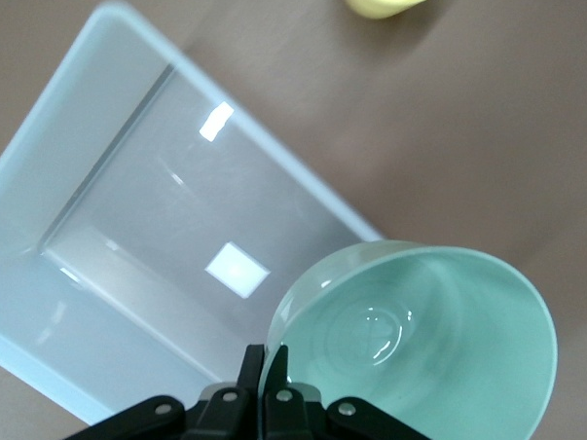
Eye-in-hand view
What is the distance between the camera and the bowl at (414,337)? Roughly 21.1 centimeters
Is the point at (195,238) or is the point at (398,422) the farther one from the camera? The point at (195,238)
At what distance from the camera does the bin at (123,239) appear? Roughly 32.9 centimeters
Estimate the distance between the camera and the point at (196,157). Roughly 30.4 centimeters
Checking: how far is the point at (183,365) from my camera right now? Roughly 35.0 centimeters
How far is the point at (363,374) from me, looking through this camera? Roughly 21.2 centimeters
